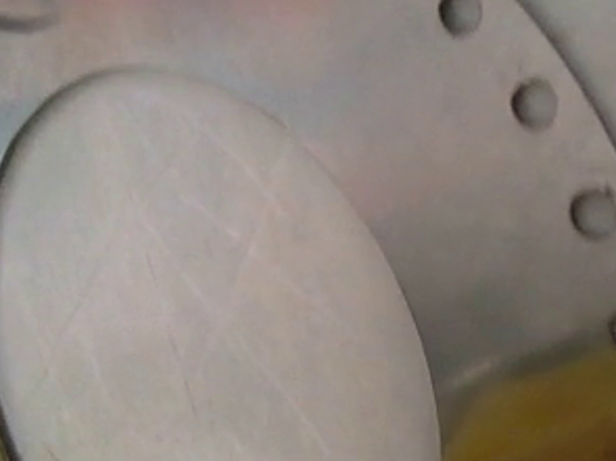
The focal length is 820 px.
Depth of the point at (197,5) from the viewer?
10.0 cm.
Tell me the distance between the camera and the point at (188,151).
10.5 cm.
Which has the larger distance to the camera, the point at (489,309) or the point at (149,34)?
The point at (149,34).
Which one's further back, the point at (470,51) or the point at (253,359)?
The point at (253,359).
Guess how far the point at (475,416) is from the lens.
8.4 cm.
